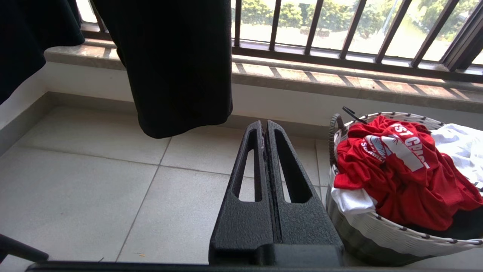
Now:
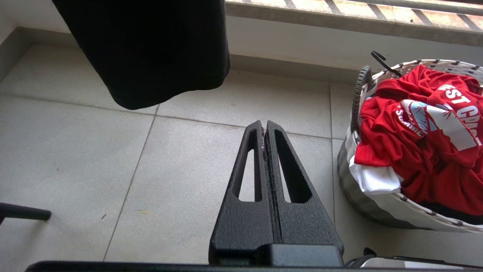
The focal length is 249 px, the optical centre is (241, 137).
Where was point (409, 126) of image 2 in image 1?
[372, 154]
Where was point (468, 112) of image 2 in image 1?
[412, 141]
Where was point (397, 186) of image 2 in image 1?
[371, 204]
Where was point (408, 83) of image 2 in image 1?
[370, 126]
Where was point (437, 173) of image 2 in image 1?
[402, 193]
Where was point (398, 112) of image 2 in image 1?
[363, 144]
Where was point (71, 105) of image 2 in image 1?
[83, 156]
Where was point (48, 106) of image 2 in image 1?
[62, 156]
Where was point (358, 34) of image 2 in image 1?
[332, 97]
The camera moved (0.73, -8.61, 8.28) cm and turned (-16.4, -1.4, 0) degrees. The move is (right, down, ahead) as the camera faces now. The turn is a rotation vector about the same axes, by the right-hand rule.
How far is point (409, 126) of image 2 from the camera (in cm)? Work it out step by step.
Match in image 1: (372, 154)
Lens distortion: small
Corrected for the turn = (372, 154) rotated by (16.4, 1.4, 0) degrees = (383, 82)
Parallax in y = 82 − 126 = -44 px
Pixels from centre = 82 − 137 = -55 px
Depth = (focal length × move down − pixels from centre × move ahead) / parallax = (249 × (-8.61) − (-55) × 8.28) / (-44) = (-2143.89 − (-455.4)) / (-44) = -1688.49 / (-44) = 38.4 cm
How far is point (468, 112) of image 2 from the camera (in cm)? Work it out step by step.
Match in image 1: (412, 141)
Lens distortion: small
Corrected for the turn = (412, 141) rotated by (16.4, 1.4, 0) degrees = (428, 67)
Parallax in y = 67 − 112 = -45 px
Pixels from centre = 67 − 137 = -70 px
Depth = (focal length × move down − pixels from centre × move ahead) / parallax = (249 × (-8.61) − (-70) × 8.28) / (-45) = (-2143.89 − (-579.6)) / (-45) = -1564.29 / (-45) = 34.8 cm
